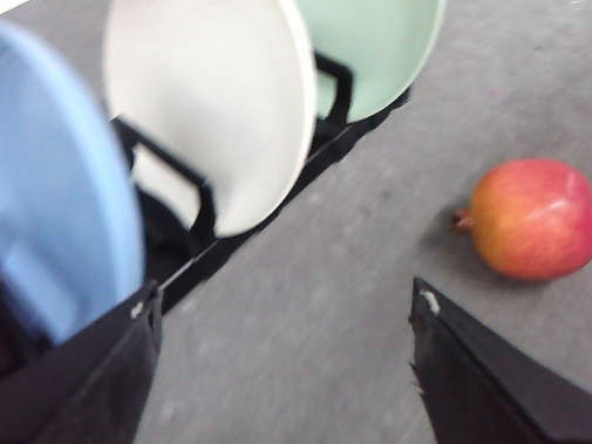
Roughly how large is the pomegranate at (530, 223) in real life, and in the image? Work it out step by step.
Physical size ≈ 8.2 cm
Edges: (489, 265), (581, 173)
Size in the image = √((581 − 489)² + (265 − 173)²) = 130 px
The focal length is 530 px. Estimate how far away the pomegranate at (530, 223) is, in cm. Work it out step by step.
Depth = focal length × physical size / size in the image = 530 × 8.2 / 130 = 33.4 cm
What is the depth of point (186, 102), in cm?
41.5
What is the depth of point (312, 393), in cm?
32.7
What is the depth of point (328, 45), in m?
0.480
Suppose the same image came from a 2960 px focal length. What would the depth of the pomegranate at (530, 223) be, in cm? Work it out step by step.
Depth = focal length × physical size / size in the image = 2960 × 8.2 / 130 = 186.7 cm
